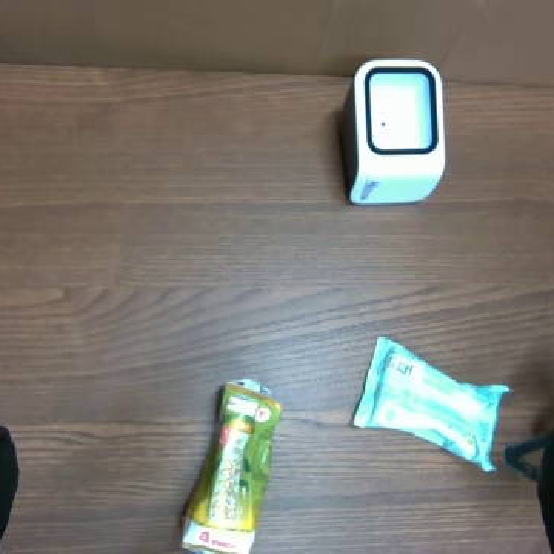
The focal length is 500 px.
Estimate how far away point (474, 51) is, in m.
0.556
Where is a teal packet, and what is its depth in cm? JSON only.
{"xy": [416, 400], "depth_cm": 46.9}
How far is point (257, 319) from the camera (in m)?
0.483
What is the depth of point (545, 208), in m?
0.560
